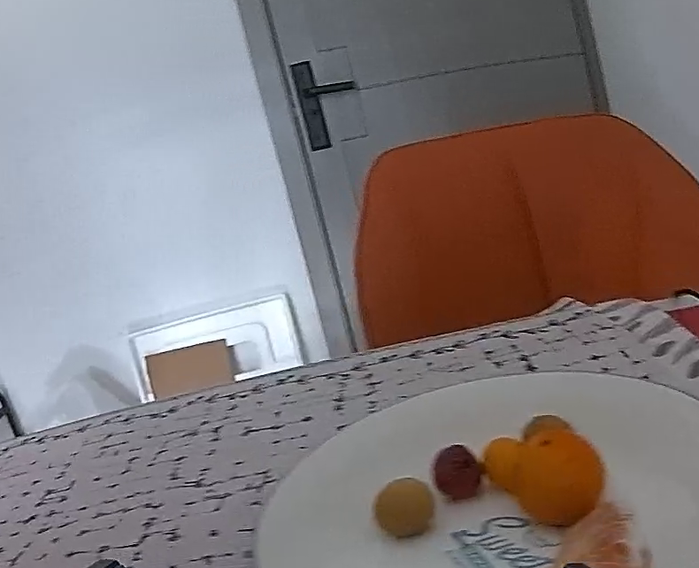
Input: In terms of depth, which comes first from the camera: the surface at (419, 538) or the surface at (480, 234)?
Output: The surface at (419, 538)
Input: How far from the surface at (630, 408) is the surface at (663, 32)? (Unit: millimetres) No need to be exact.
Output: ~1250 mm
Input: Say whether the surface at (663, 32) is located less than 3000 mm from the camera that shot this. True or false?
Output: True
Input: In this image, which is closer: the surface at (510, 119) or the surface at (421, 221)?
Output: The surface at (421, 221)
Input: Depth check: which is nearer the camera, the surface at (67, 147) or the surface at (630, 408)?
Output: The surface at (630, 408)
